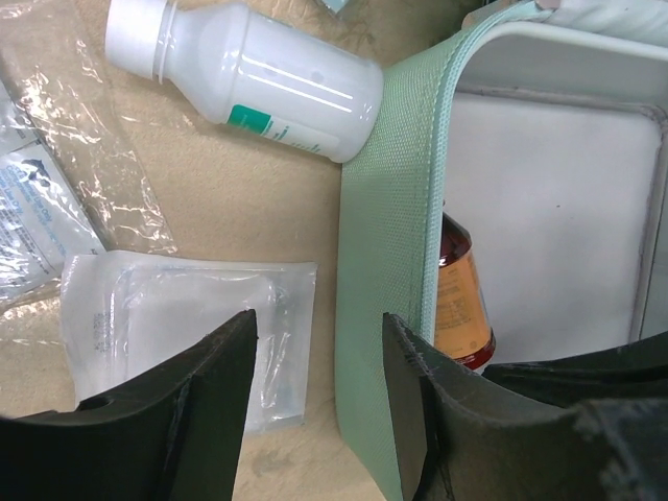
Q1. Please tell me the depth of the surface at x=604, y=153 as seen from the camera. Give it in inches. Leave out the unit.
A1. 10.4

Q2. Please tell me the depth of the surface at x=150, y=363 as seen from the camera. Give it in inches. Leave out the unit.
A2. 6.9

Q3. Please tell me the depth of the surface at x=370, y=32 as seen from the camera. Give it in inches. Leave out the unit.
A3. 7.9

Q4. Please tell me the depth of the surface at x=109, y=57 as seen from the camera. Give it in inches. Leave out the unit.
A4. 5.6

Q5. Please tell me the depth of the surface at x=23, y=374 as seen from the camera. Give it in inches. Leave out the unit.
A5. 6.7

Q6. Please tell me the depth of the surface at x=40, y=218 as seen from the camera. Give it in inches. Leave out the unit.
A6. 6.1

